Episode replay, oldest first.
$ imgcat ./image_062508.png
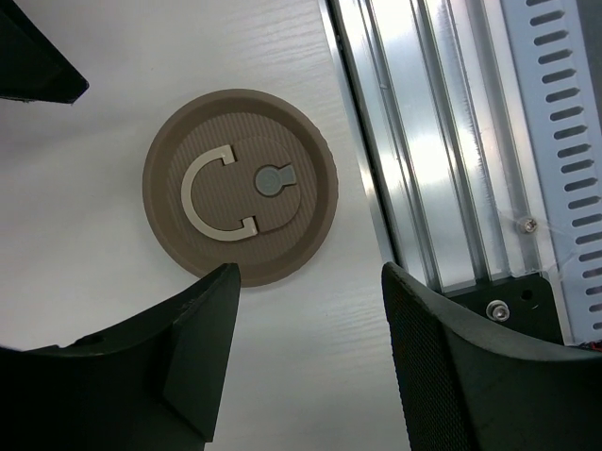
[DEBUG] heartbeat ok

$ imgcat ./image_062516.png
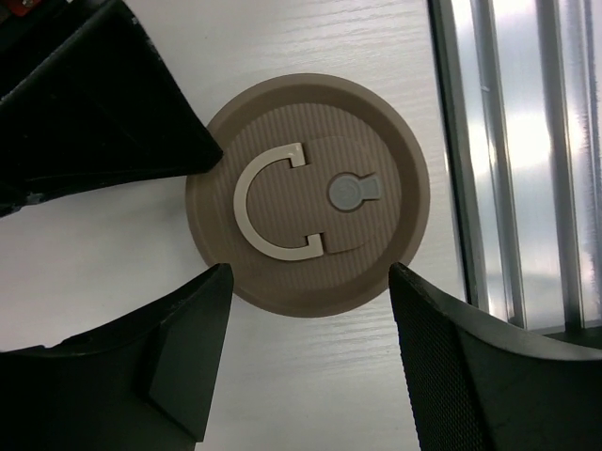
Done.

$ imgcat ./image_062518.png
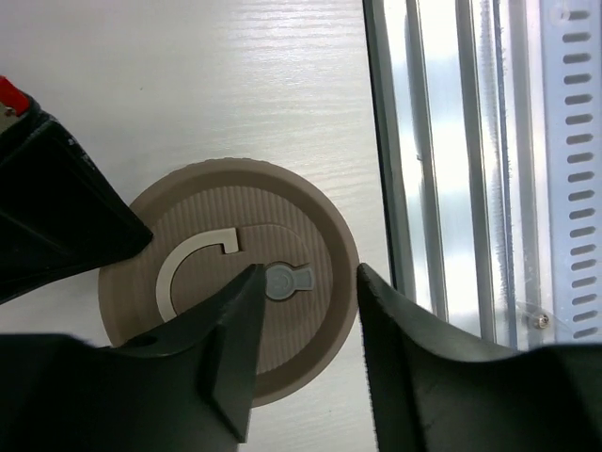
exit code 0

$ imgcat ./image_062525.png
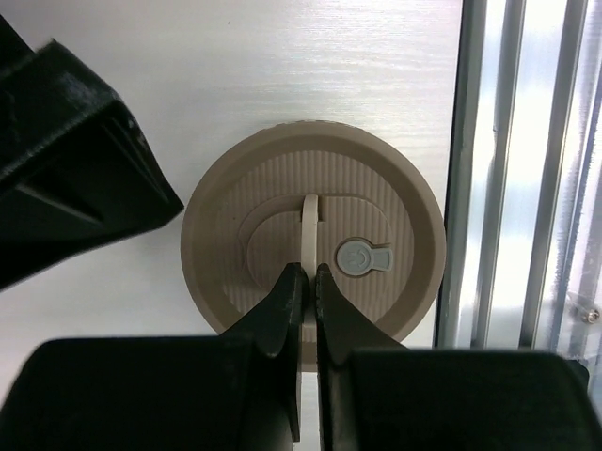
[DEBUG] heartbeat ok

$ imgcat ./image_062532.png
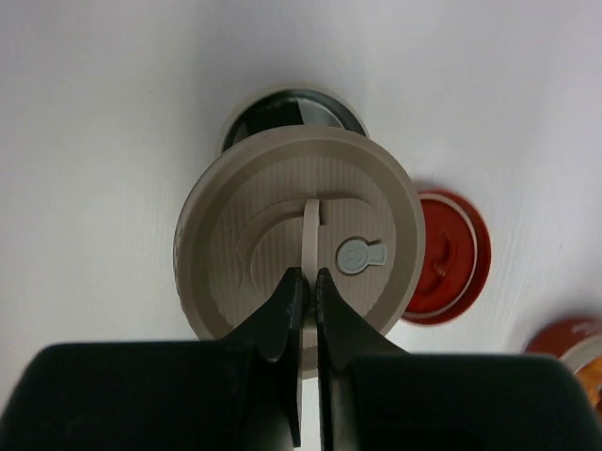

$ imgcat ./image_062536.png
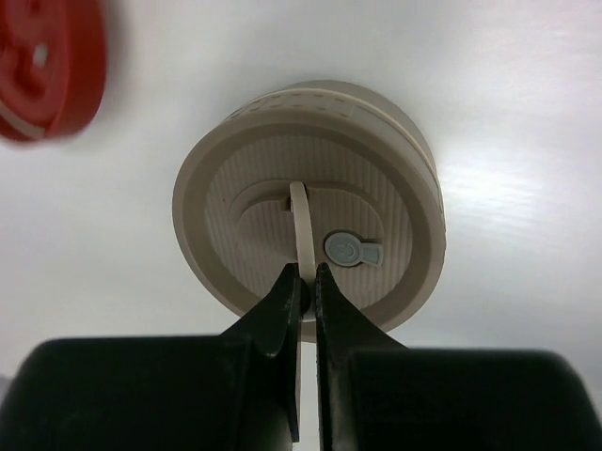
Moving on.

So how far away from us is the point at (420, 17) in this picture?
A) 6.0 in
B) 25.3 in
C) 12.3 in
A) 6.0 in
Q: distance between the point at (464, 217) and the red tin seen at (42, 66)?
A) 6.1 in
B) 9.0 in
B) 9.0 in
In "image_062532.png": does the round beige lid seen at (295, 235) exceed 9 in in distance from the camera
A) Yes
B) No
B) No
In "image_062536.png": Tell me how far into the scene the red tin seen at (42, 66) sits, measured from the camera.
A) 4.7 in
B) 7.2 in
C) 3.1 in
B) 7.2 in
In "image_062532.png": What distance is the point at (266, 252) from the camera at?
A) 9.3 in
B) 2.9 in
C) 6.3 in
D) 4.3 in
C) 6.3 in
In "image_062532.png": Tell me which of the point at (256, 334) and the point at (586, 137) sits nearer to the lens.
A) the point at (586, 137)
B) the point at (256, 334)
B) the point at (256, 334)
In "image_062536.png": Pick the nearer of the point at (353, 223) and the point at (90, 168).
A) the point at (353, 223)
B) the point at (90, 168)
A) the point at (353, 223)
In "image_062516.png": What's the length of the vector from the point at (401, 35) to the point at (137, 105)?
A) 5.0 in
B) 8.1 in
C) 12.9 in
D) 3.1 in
A) 5.0 in
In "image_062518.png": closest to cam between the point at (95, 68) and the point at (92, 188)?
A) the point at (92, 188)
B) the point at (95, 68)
A) the point at (92, 188)
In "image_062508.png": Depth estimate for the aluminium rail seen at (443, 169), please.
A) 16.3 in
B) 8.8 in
B) 8.8 in
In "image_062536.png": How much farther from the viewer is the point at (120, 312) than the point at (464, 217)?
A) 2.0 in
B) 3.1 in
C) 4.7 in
C) 4.7 in
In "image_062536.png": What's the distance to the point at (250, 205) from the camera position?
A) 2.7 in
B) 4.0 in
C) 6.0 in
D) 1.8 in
C) 6.0 in
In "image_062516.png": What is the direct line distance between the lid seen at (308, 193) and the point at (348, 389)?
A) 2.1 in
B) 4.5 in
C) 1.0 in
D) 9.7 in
B) 4.5 in
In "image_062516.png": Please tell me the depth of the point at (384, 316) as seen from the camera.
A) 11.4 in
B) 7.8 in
B) 7.8 in
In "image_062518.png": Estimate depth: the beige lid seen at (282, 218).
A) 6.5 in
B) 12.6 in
A) 6.5 in
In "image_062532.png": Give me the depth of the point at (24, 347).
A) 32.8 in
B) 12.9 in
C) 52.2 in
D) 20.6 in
B) 12.9 in
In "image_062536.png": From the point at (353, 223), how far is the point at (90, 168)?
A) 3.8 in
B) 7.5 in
B) 7.5 in
